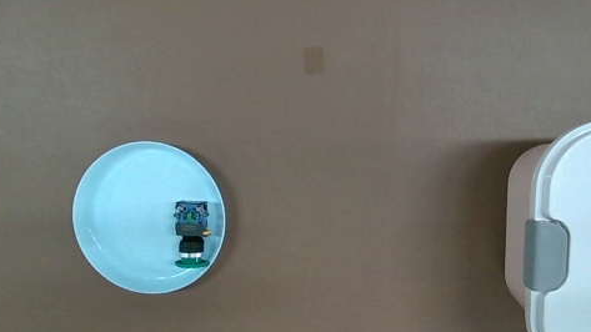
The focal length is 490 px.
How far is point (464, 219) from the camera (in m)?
0.58
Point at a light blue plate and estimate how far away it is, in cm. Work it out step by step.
Pixel: (128, 196)
Edge pixels: (148, 142), (148, 292)
Apparent size = 292 - 142 = 150 px
Physical size ~ 18.3 cm
Depth = focal length * physical size / apparent size = 490 * 18.3 / 150 = 59.8 cm
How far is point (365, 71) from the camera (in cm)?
56.4
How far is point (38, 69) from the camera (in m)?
0.58
